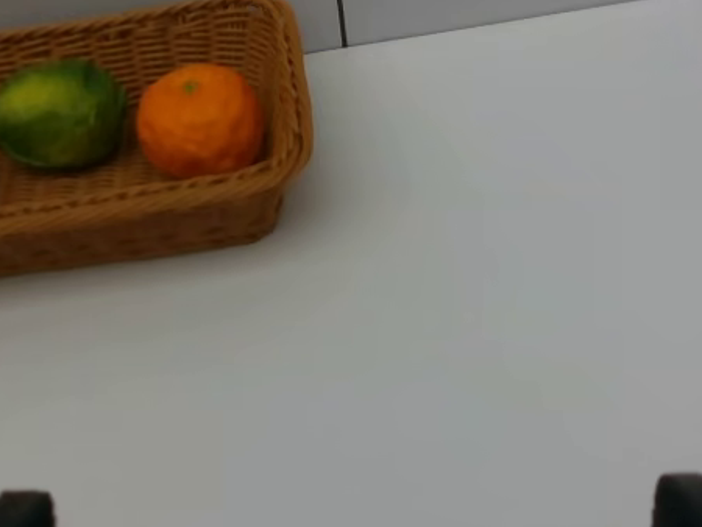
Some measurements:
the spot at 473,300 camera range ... 507 mm.
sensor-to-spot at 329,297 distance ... 520 mm.
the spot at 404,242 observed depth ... 545 mm.
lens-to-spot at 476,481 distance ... 427 mm.
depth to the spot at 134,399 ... 482 mm.
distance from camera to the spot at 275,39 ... 623 mm.
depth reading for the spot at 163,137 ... 553 mm.
